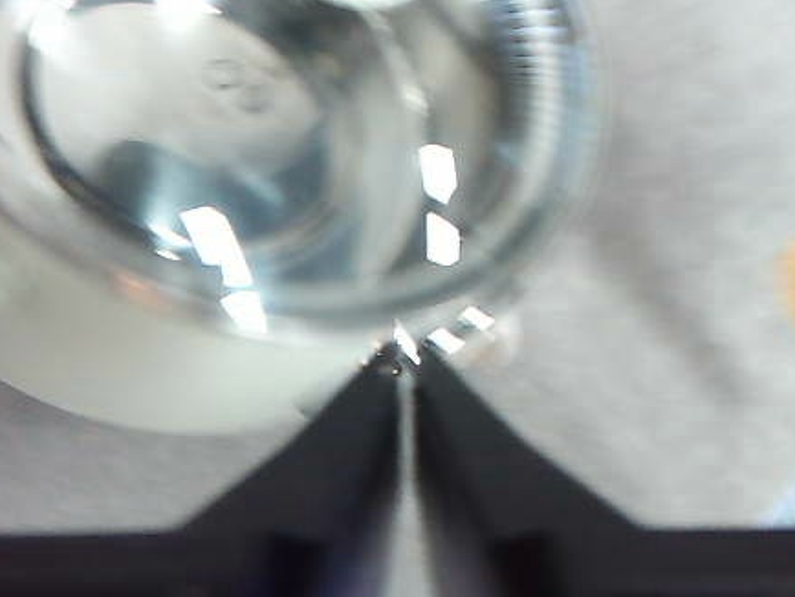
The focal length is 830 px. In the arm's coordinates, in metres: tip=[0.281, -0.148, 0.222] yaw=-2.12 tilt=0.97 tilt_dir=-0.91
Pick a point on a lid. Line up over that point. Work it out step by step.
Lid: pixel (248, 44)
Going straight down, the gripper lands at: (134, 544)
Error right in the picture ≈ 0.012 m
Error up in the picture ≈ 0.212 m
Picture right, in the arm's axes = (cos(yaw), sin(yaw)) = (cos(-2.12), sin(-2.12)) = (-0.522, -0.853)
Picture up, in the arm's axes = (-sin(yaw), cos(yaw)) = (0.853, -0.522)
Move = error right · picture right + error up · picture up = 0.012 · (-0.522, -0.853) + 0.212 · (0.853, -0.522) = (0.175, -0.121) m
New position = tip + move = (0.281, -0.148) + (0.175, -0.121) = (0.456, -0.269) m
Distance to move = √(0.175² + (-0.121)²) = 0.213 m
Lined up to begin with (within 0.02 m)? 0.213 ≥ 0.02, so no
